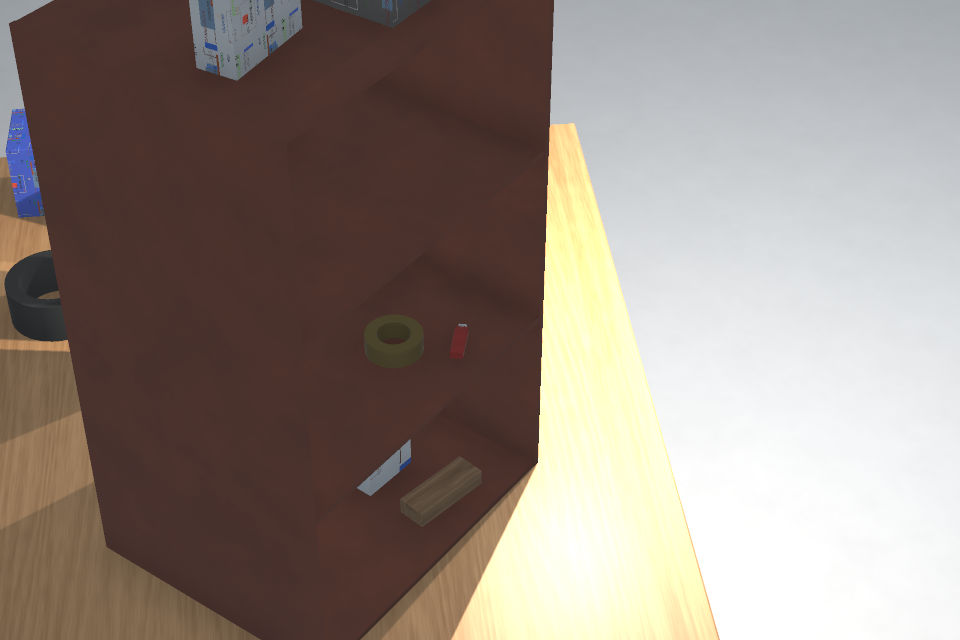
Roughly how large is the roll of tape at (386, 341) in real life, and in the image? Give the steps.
Physical size ≈ 5.4 cm
Opposite edges: (364, 341), (423, 341)
Size in pixels = 423 − 364 = 59 px
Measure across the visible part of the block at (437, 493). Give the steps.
Physical size ≈ 8.7 cm
Opposite edges: (407, 515), (474, 466)
Size in pixels = √((474 − 407)² + (515 − 466)²) = 83 px
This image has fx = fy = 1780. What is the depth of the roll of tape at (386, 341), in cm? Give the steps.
Distance = focal length × physical size / size in pixels = 1780 × 5.4 / 59 = 162.9 cm
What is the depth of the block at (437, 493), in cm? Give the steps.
Distance = focal length × physical size / size in pixels = 1780 × 8.7 / 83 = 186.6 cm
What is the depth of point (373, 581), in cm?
168.7
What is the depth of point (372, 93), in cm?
164.2
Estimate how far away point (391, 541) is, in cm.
172.7
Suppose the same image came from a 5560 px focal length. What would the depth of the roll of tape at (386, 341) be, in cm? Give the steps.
Distance = focal length × physical size / size in pixels = 5560 × 5.4 / 59 = 508.9 cm
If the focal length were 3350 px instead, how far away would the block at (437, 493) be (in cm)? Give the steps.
Distance = focal length × physical size / size in pixels = 3350 × 8.7 / 83 = 351.1 cm
